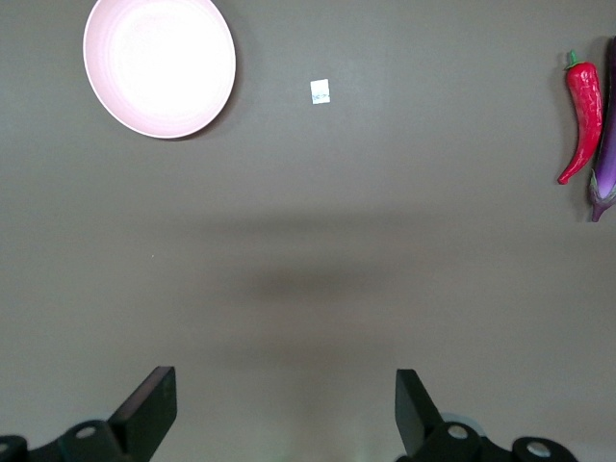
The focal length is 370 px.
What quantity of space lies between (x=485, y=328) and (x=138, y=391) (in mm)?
584

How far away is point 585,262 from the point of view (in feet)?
1.856

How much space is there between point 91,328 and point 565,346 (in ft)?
2.524

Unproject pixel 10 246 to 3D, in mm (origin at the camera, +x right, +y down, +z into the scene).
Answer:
(-464, 18, 570)

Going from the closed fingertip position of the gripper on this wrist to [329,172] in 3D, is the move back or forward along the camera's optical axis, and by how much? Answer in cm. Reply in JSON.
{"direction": "forward", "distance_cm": 37.4}

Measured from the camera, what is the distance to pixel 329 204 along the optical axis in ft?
1.801

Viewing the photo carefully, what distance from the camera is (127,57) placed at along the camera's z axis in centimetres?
50.1

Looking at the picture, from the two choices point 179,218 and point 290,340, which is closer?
point 179,218

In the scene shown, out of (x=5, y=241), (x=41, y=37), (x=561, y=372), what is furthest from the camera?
(x=561, y=372)

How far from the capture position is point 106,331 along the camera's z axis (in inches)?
23.71

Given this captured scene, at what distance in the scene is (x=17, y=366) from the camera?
2.034 ft

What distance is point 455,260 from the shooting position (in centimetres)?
56.7

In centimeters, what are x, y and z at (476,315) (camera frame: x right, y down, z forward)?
(26.3, 12.7, 58.8)

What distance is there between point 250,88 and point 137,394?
46.4 centimetres

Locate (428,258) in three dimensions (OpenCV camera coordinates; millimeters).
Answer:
(179, 35, 567)

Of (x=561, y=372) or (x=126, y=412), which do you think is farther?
(x=561, y=372)

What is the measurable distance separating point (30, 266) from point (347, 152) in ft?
1.705

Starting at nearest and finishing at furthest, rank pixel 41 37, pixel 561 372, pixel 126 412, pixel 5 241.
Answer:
1. pixel 126 412
2. pixel 41 37
3. pixel 5 241
4. pixel 561 372

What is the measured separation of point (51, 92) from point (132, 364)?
430 millimetres

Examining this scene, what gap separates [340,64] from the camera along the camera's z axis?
1.651 feet

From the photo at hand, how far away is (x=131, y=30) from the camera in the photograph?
49.3 centimetres

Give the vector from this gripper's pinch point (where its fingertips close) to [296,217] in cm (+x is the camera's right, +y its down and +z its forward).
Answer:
(-1.1, -8.9, 39.0)

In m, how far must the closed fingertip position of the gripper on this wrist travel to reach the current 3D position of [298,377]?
0.486

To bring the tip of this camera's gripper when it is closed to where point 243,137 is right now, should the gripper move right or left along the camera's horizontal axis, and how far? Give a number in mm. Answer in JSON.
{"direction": "left", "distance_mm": 86}

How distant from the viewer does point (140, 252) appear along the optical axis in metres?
0.570

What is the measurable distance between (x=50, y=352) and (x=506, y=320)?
2.448 ft

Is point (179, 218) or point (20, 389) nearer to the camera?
point (179, 218)
